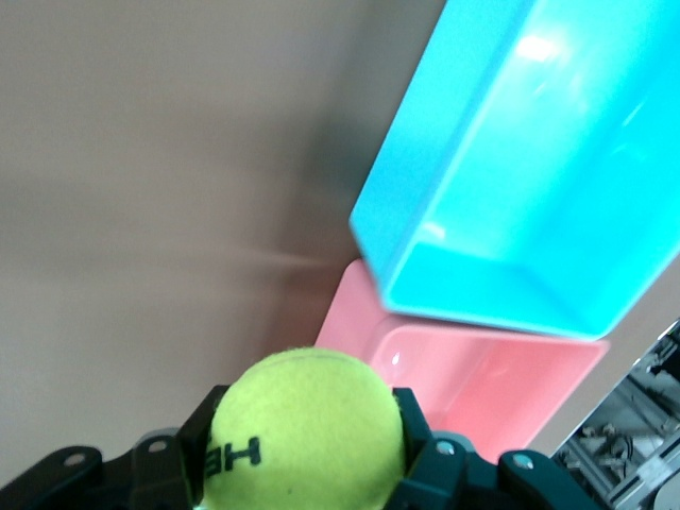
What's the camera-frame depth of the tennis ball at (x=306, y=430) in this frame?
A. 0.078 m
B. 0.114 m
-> B
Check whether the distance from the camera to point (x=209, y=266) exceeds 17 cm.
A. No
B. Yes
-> B
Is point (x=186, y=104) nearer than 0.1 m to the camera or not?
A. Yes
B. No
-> B
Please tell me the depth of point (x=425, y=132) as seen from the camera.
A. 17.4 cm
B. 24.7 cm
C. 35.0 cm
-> B
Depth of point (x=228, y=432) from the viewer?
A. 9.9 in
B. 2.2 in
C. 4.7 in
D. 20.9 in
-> C
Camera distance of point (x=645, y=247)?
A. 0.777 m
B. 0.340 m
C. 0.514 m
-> B
